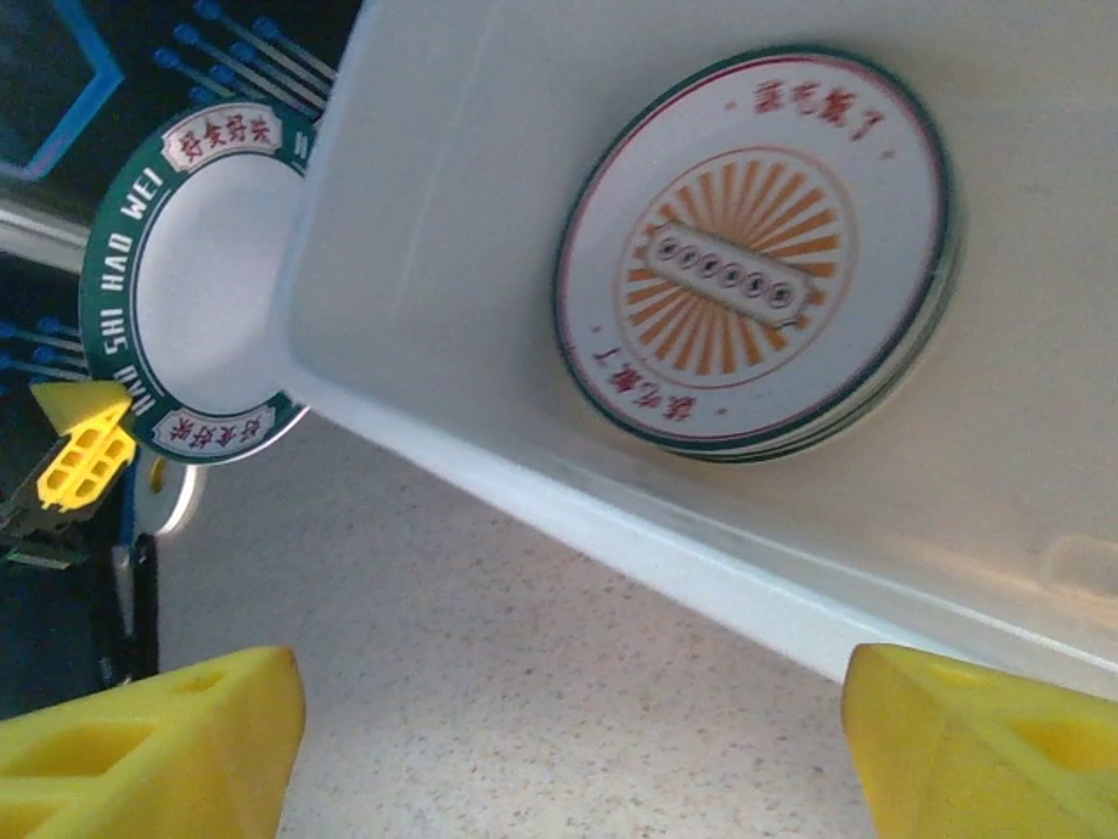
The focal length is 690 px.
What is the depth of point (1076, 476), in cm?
24.7
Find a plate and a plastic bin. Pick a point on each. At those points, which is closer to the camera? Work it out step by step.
Plate: at (196, 217), depth ≈ 36.8 cm
Plastic bin: at (949, 525), depth ≈ 27.0 cm
Comparison: 27.0 < 36.8
Answer: plastic bin
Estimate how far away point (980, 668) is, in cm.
8.0
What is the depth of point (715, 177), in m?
0.313
